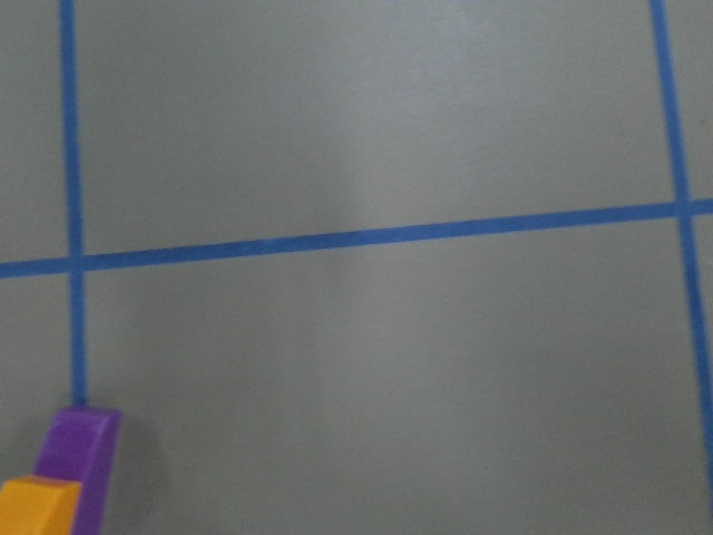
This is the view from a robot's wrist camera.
[request] Work out how far the point at x=157, y=253 is from the camera's viewpoint.
[reply] Approximately 33.4 centimeters.
[request] Work out how far the point at x=145, y=435 is from the camera's viewpoint.
[reply] Approximately 32.4 centimeters.
[request] How far into the scene is the point at x=9, y=134, counting from the camera?
[reply] Approximately 34.0 centimeters.
[request] please estimate depth for the point at x=56, y=74
[reply] Approximately 34.4 centimeters.
